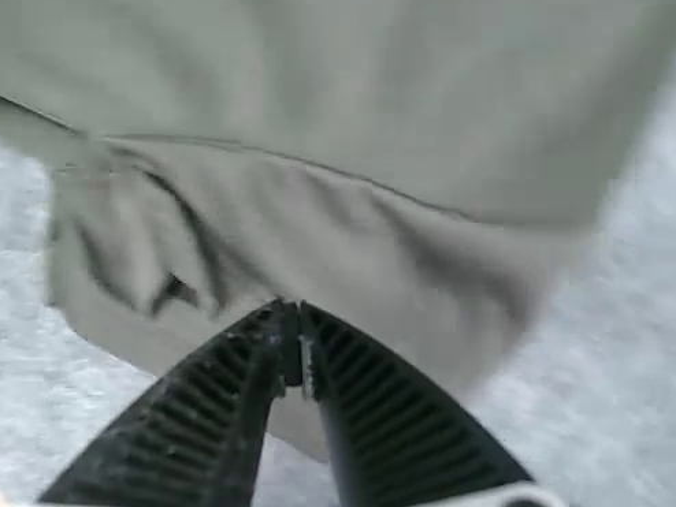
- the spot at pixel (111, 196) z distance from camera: 6.9 inches
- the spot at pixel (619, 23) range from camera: 6.0 inches
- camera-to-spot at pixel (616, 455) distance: 8.5 inches
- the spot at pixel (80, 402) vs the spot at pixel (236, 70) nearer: The spot at pixel (236, 70)
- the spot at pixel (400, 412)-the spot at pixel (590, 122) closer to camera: The spot at pixel (400, 412)
